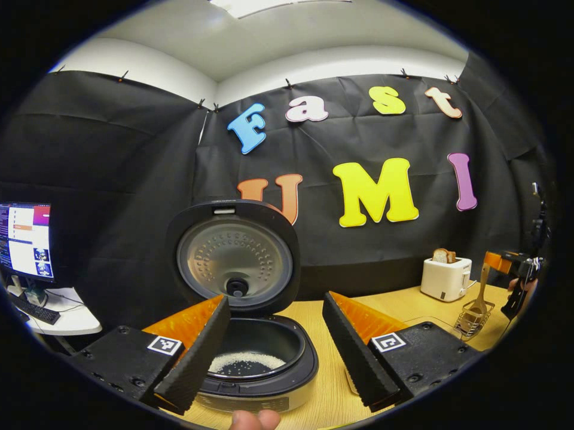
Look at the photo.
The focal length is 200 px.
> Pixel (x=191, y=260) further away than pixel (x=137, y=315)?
no
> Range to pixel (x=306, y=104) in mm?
809 mm
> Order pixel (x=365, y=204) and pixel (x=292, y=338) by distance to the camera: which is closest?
pixel (x=292, y=338)
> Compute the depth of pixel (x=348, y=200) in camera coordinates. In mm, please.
703 mm
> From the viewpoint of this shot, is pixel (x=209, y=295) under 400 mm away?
yes
